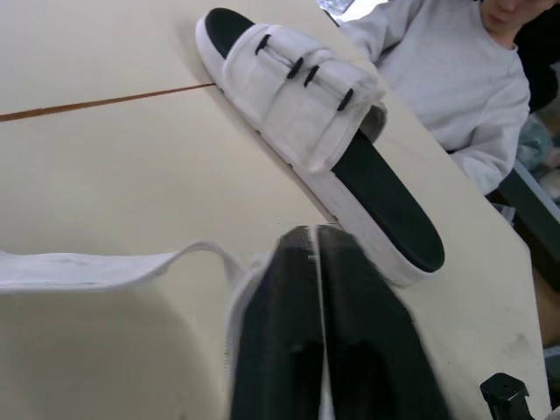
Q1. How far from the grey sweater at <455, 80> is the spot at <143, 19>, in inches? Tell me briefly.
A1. roughly 34.6 inches

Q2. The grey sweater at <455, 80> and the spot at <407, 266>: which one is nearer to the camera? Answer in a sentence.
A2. The spot at <407, 266> is nearer the lens.

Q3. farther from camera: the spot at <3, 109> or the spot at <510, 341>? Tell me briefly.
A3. Looks like the spot at <510, 341>.

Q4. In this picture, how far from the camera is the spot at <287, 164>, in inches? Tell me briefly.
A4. 10.1 inches.

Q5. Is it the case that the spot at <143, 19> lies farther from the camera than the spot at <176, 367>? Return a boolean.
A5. True

